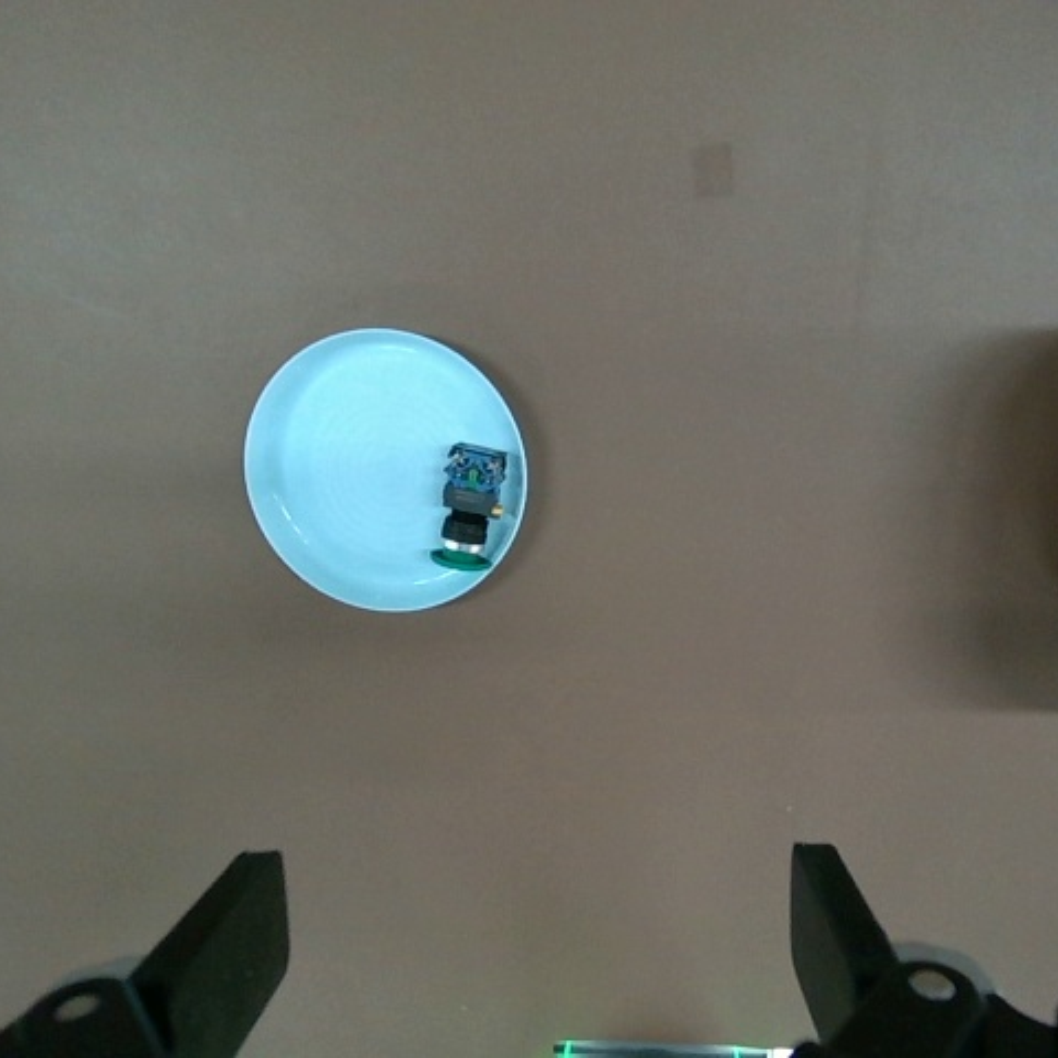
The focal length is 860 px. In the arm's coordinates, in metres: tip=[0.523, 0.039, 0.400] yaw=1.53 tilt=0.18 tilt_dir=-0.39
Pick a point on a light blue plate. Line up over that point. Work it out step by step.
Light blue plate: pixel (358, 419)
Spot straight below the gripper: (620, 473)
Offset right in the picture ≈ -0.171 m
Offset up in the picture ≈ 0.037 m
Picture right, in the arm's axes = (cos(yaw), sin(yaw)) = (cos(1.53), sin(1.53)) = (0.041, 0.999)
Picture up, in the arm's axes = (-sin(yaw), cos(yaw)) = (-0.999, 0.041)
Move = offset right * picture right + offset up * picture up = -0.171 * (0.041, 0.999) + 0.037 * (-0.999, 0.041) = (-0.044, -0.169) m
New position = tip + move = (0.523, 0.039) + (-0.044, -0.169) = (0.479, -0.130) m
Length of the move = sqrt((-0.044)^2 + (-0.169)^2) = 0.175 m
Lined up before moving (within 0.02 m)? 0.175 >= 0.02, so no
